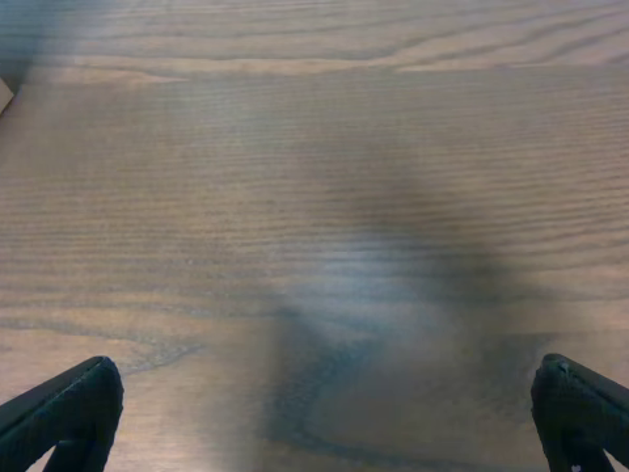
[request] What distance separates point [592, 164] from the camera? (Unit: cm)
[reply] 23.5 centimeters
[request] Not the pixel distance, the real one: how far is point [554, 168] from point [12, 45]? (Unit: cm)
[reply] 38.0 centimeters
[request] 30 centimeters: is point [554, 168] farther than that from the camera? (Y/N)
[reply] N
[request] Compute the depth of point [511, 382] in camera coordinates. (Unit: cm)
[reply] 17.9 centimeters
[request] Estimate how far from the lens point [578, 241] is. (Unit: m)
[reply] 0.211 meters
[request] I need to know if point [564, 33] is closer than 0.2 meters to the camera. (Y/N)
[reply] N
